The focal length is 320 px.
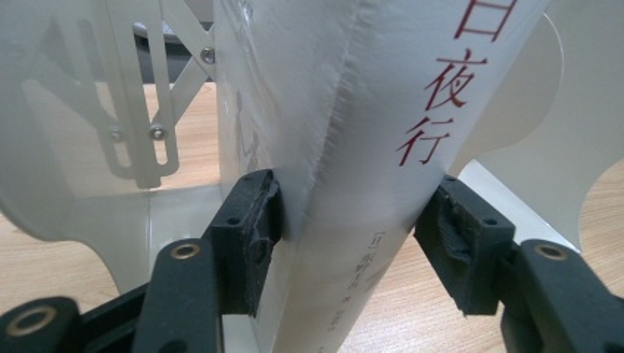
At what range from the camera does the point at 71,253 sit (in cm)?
18.8

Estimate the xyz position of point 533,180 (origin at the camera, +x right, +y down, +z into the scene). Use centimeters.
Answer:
(19.2, 0.3, 27.5)

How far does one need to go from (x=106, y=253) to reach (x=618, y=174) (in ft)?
1.568

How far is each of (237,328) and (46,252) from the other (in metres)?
0.123

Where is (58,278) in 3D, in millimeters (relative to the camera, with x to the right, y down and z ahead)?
(-142, 57, 177)

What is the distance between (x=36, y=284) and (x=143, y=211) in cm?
6.5

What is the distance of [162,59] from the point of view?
0.176 meters

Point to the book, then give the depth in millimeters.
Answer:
[353,147], 65 millimeters

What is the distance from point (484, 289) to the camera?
0.073 metres

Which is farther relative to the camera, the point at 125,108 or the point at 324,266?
the point at 125,108

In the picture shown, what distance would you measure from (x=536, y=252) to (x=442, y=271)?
0.87 inches

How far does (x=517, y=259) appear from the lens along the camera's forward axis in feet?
0.219

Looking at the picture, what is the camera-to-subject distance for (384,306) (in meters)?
0.195

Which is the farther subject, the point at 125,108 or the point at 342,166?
the point at 125,108

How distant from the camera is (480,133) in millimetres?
211

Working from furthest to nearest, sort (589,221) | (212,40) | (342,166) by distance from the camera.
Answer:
(589,221), (212,40), (342,166)

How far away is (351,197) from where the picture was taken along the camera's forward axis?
0.238 ft

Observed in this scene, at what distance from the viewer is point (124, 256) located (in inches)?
5.21
